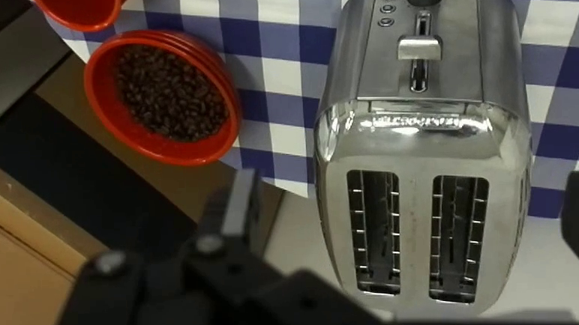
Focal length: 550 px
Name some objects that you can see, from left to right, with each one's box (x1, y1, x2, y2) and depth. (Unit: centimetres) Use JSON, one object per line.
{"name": "red bowl", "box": [84, 31, 241, 165], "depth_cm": 57.3}
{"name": "coffee bean", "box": [115, 46, 227, 142], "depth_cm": 58.0}

